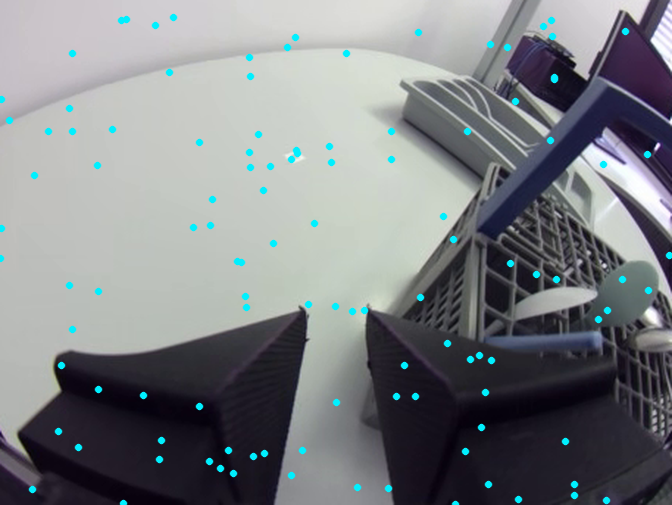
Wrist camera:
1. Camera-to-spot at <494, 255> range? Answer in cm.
~14.7 cm
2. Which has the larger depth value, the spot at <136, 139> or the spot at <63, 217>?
The spot at <136, 139>
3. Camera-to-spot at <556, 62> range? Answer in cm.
~93.3 cm
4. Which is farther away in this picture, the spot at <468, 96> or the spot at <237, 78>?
The spot at <468, 96>
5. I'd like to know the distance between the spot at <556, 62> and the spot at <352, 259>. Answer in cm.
~130.6 cm
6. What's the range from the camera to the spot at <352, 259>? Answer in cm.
~27.1 cm
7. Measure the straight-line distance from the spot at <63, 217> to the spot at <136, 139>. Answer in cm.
~11.7 cm
